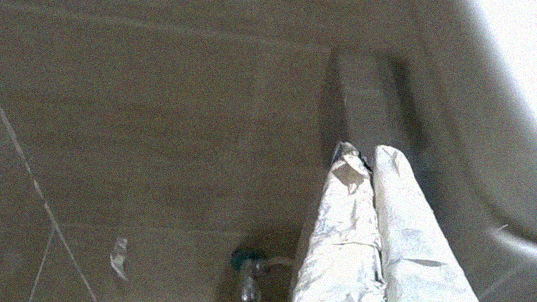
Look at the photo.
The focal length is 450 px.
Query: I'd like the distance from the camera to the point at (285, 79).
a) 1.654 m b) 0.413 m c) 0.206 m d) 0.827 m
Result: b) 0.413 m
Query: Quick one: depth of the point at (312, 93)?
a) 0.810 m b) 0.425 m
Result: b) 0.425 m
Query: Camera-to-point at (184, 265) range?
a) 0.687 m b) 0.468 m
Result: a) 0.687 m
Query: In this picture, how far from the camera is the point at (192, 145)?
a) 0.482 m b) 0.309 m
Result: a) 0.482 m
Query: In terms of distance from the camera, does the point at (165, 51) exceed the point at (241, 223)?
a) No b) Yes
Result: a) No
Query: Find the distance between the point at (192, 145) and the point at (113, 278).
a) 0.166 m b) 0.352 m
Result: b) 0.352 m
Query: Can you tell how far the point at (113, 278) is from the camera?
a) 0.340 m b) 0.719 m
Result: b) 0.719 m
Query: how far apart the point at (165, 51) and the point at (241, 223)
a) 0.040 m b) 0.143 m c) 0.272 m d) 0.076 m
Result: c) 0.272 m
